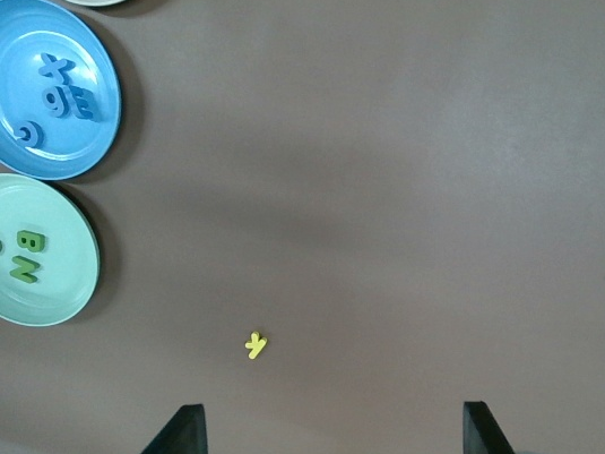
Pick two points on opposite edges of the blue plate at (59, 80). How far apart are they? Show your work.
Actual span ≈ 18.8 cm
Edges: (60, 7), (60, 178)
Apparent span = 178 - 7 = 171 px
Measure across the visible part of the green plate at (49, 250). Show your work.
Actual span ≈ 18.2 cm
Edges: (49, 187), (49, 325)
Apparent span = 325 - 187 = 138 px
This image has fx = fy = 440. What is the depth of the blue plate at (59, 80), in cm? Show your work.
Depth = focal length · actual span / apparent span = 440 · 18.8 / 171 = 48.4 cm
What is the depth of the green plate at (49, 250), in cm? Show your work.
Depth = focal length · actual span / apparent span = 440 · 18.2 / 138 = 58.0 cm
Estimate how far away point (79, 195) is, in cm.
54.9
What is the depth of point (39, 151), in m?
0.532
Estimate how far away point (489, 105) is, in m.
0.482
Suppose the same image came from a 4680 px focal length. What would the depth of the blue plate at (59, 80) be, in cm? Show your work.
Depth = focal length · actual span / apparent span = 4680 · 18.8 / 171 = 514.5 cm
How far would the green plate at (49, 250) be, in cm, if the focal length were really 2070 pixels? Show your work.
Depth = focal length · actual span / apparent span = 2070 · 18.2 / 138 = 273.0 cm
